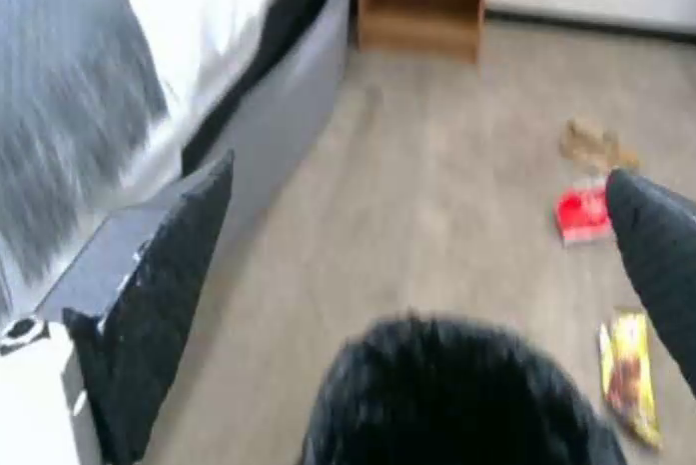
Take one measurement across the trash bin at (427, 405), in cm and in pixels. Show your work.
Real size ≈ 24.1 cm
Opposite edges: (312, 405), (592, 407)
Apparent size = sqrt((592 - 312)^2 + (407 - 405)^2) = 280 px
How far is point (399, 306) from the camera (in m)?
0.86
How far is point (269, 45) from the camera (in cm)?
105.1
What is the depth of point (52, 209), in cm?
42.2
